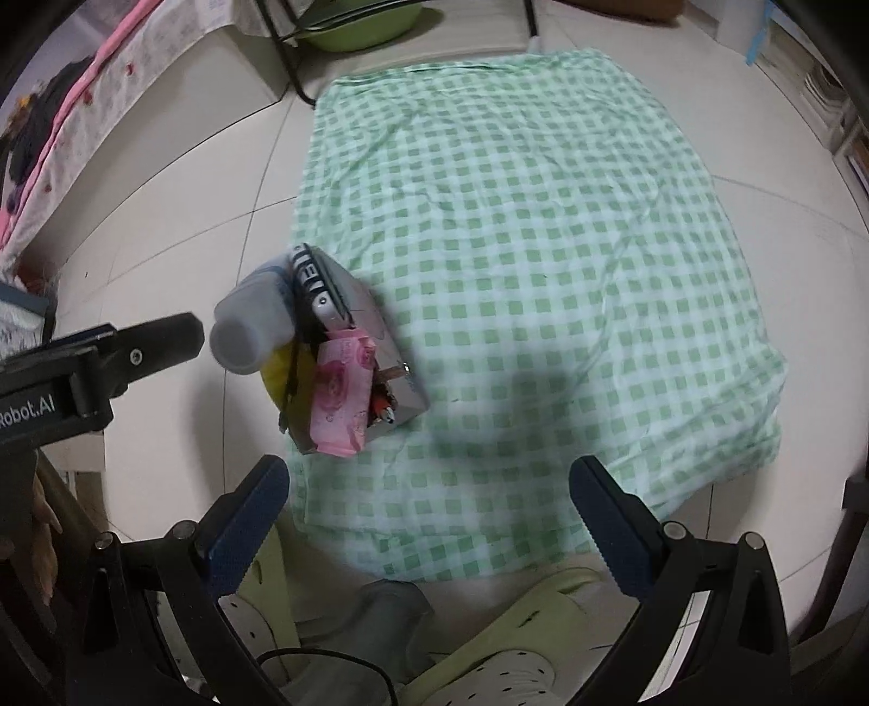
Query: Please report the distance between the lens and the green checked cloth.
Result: about 12.5 inches
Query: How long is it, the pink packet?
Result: about 3.4 inches
